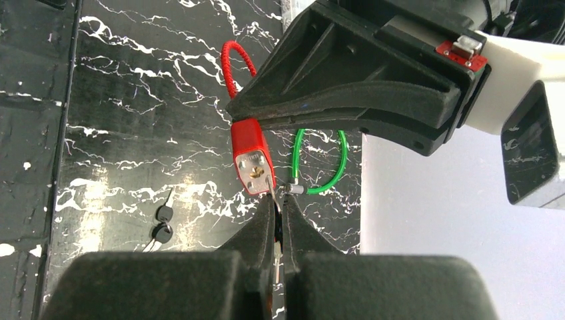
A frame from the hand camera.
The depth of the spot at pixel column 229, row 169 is 50.7 centimeters.
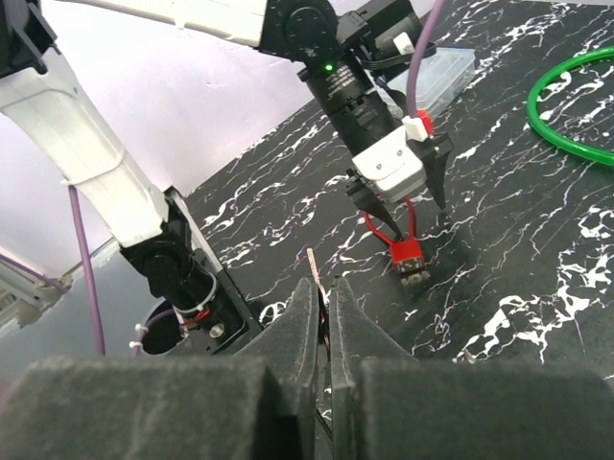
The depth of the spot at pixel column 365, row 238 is 52.1 centimeters.
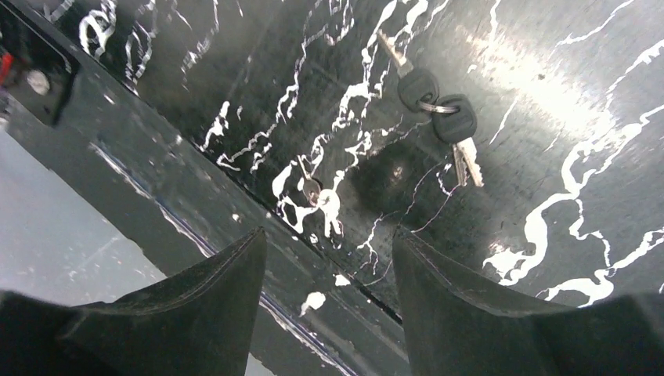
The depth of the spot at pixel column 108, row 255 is 32.5 centimeters.
